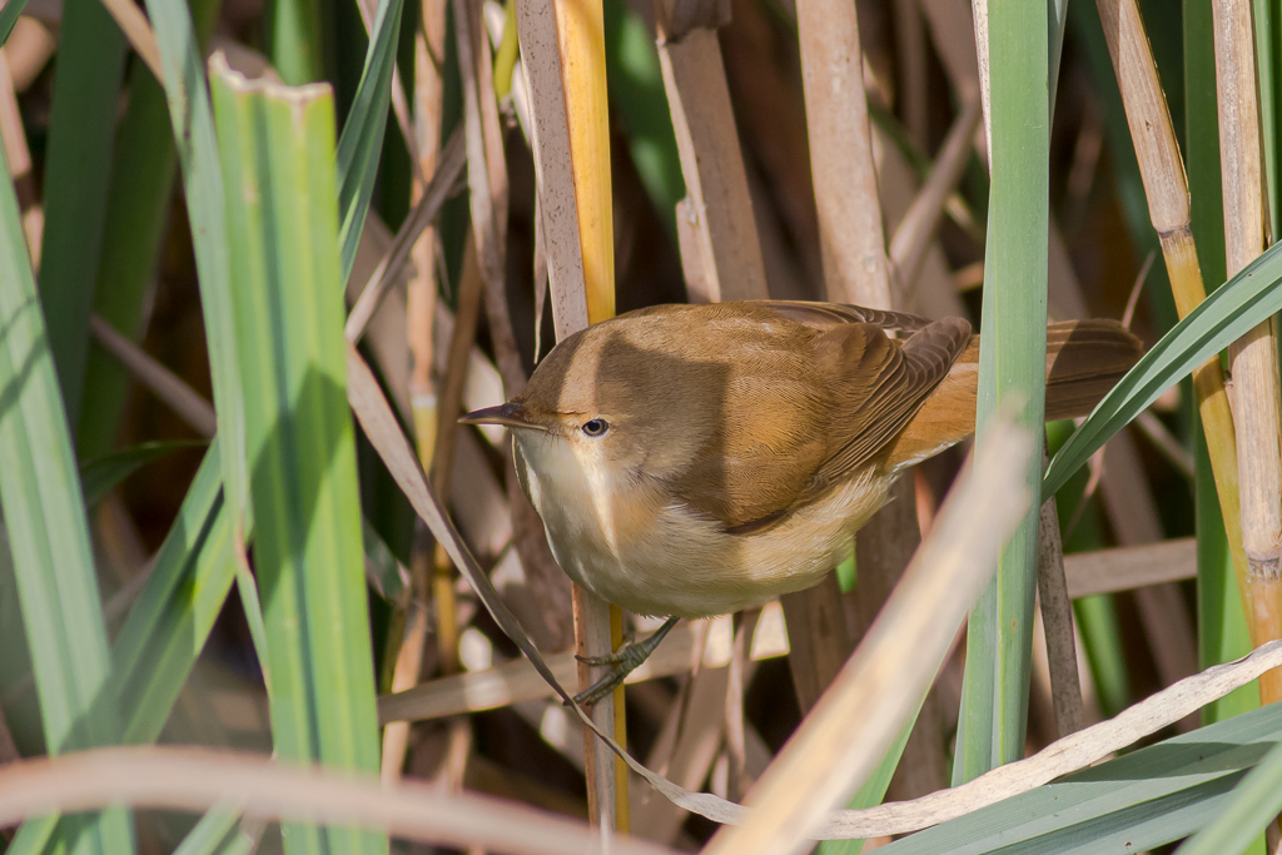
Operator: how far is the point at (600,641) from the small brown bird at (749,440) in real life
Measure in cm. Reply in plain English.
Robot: A straight line from the small brown bird at (749,440) to the point at (600,641) would be 4.5 centimetres long.
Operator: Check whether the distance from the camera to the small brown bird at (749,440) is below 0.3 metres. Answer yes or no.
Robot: yes
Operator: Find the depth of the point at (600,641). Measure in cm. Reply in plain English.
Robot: The point at (600,641) appears at a camera distance of 20.8 centimetres.
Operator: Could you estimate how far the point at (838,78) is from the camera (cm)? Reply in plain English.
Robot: In camera coordinates, the point at (838,78) has a depth of 22.5 centimetres.
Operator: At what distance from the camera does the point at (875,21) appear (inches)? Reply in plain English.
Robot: Relative to the camera, the point at (875,21) sits at a depth of 12.2 inches.
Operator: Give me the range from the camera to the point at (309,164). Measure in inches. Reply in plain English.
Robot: Measured from the camera, the point at (309,164) is 4.9 inches away.
